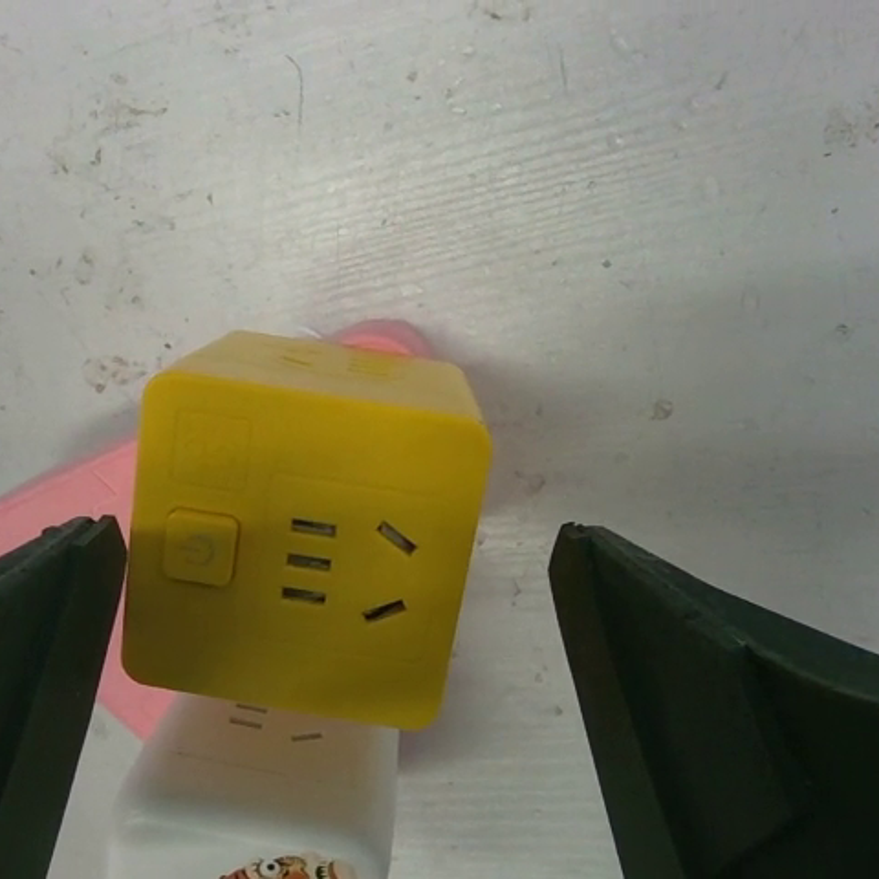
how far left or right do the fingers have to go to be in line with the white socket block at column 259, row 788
0.6 in to the left
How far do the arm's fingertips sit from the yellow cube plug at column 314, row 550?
0.8 in
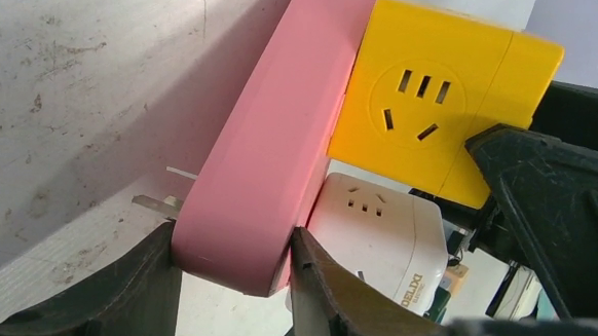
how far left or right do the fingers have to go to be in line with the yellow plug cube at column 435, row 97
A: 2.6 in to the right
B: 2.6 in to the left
A: 2.6 in to the right
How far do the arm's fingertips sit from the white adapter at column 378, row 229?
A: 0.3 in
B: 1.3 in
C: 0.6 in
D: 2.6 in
D: 2.6 in
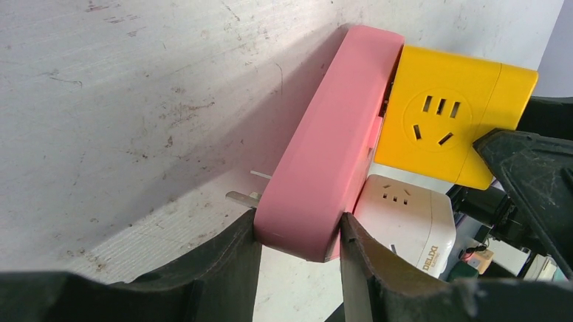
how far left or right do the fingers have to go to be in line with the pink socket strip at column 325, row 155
0.4 in to the right
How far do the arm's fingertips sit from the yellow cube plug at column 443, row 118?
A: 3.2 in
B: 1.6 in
A: 3.2 in
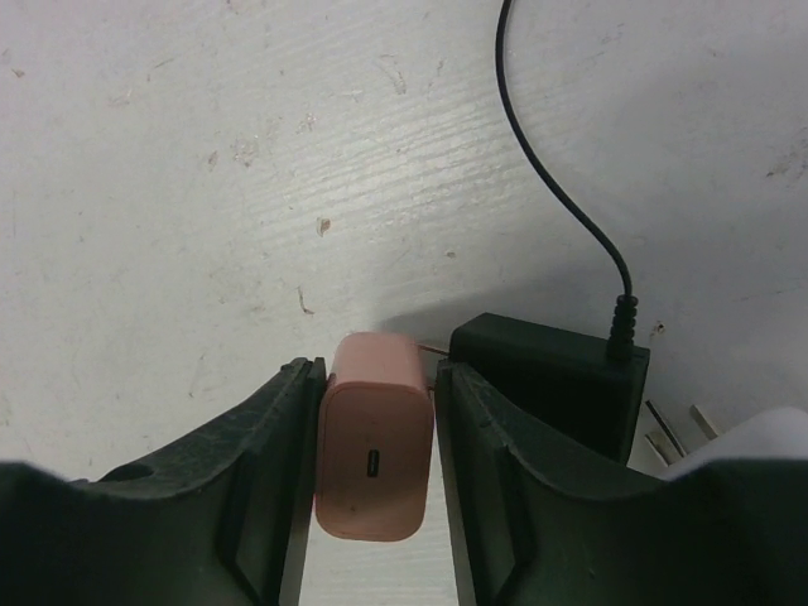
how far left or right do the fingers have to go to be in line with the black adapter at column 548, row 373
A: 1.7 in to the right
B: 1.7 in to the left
A: 1.7 in to the right
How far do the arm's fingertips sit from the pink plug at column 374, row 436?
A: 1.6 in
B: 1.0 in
B: 1.0 in
